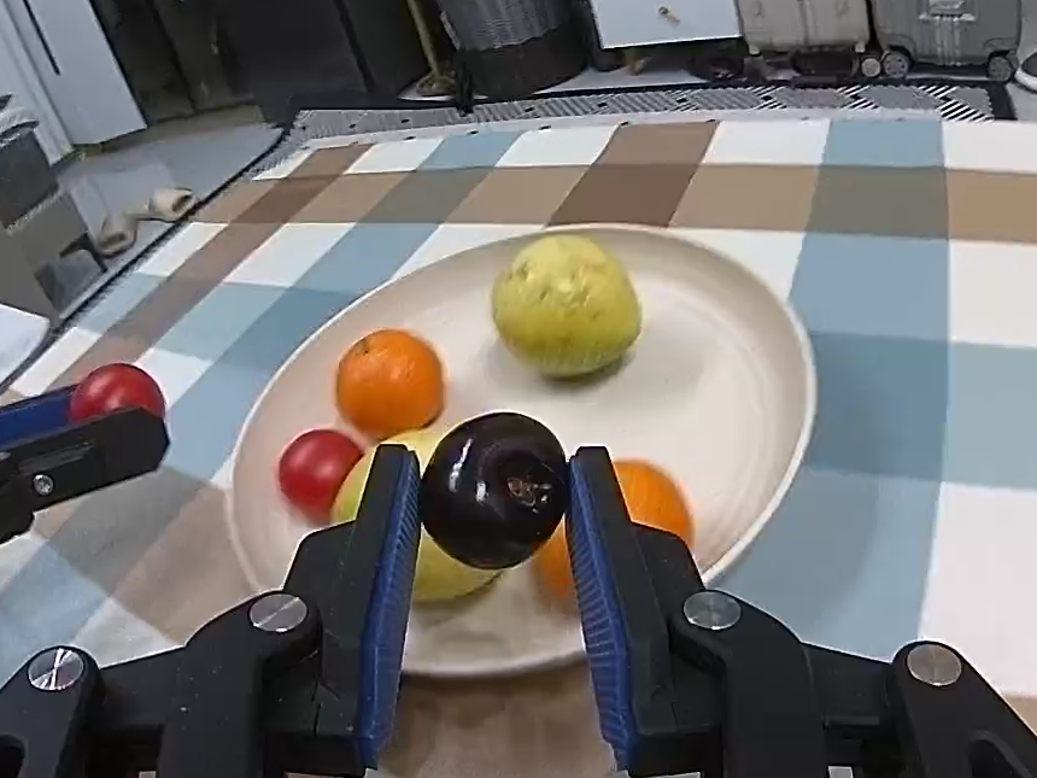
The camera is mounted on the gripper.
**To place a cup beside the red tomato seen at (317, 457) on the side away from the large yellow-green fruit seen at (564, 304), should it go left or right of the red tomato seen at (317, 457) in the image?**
Left

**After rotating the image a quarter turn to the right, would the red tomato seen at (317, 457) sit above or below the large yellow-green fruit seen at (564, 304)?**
Above

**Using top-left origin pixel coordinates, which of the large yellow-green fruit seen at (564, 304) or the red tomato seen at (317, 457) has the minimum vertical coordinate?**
The large yellow-green fruit

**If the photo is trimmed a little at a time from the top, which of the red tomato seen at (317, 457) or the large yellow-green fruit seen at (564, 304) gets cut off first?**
The large yellow-green fruit

